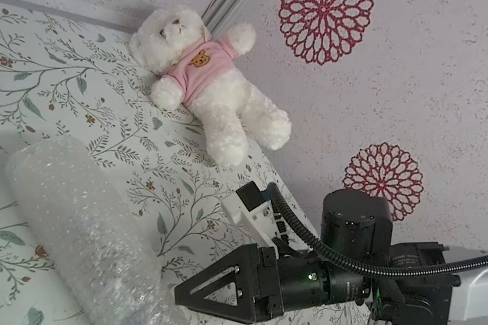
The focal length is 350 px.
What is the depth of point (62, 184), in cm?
33.3
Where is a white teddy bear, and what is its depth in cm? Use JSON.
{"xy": [201, 80], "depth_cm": 61.0}
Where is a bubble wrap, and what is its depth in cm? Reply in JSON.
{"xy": [82, 220], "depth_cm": 33.0}
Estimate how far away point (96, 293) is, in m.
0.312
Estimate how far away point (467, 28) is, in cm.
65.8
